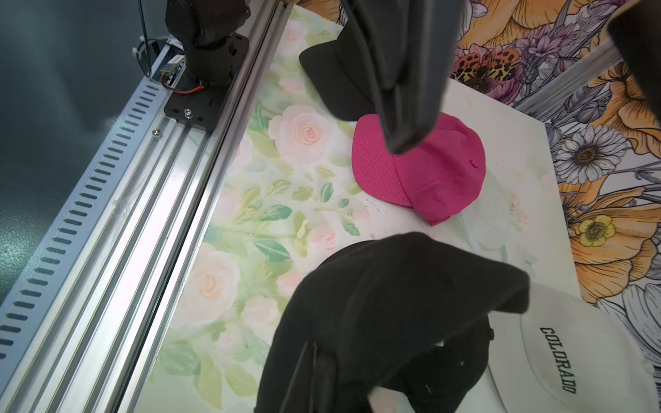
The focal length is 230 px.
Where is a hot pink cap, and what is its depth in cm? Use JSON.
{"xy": [430, 179], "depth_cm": 37.2}
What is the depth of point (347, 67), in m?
0.436
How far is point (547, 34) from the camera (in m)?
0.496
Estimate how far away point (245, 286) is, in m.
0.301
